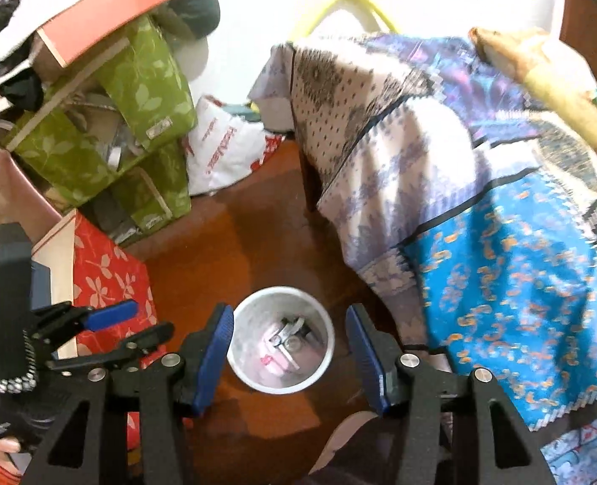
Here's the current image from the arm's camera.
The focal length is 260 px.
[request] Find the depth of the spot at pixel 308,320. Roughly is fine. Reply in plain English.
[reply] The camera depth at the spot at pixel 308,320 is 540 mm.
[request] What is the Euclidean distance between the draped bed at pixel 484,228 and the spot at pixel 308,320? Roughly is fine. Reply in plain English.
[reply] Measured in 3D, the distance from the draped bed at pixel 484,228 to the spot at pixel 308,320 is 420 mm.
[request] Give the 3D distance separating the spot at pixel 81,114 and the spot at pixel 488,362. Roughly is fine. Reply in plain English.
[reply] distance from the spot at pixel 81,114 to the spot at pixel 488,362 is roughly 736 mm
